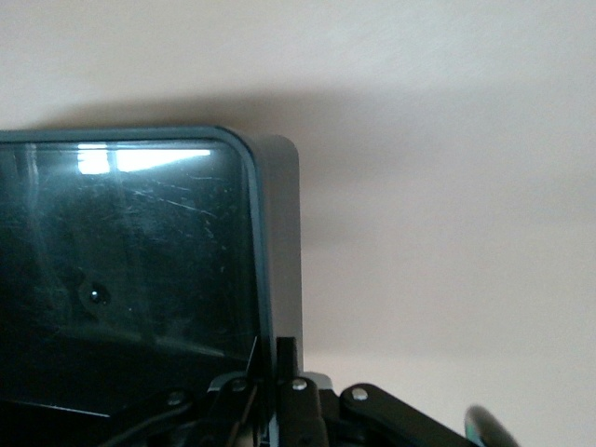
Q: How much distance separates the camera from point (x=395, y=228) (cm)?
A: 31.8cm.
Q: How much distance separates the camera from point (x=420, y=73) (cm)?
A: 27.1cm.
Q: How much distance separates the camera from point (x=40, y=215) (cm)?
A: 21.7cm.
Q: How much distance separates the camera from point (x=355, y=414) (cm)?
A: 10.3cm.
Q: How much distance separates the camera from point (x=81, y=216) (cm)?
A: 21.4cm.
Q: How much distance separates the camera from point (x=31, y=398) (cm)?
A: 25.8cm.
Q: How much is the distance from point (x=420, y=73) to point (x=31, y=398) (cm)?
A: 37.3cm.
